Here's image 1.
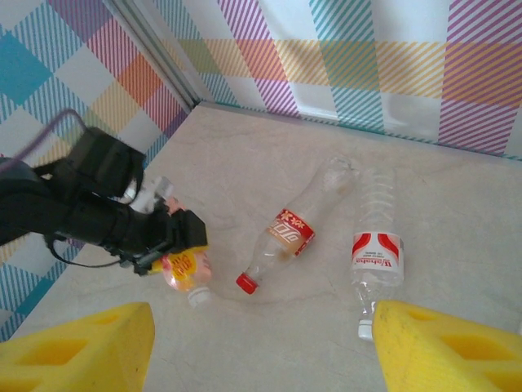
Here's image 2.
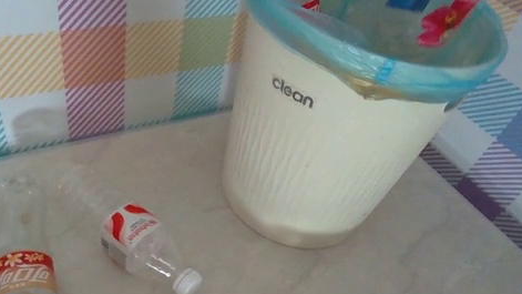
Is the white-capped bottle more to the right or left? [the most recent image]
left
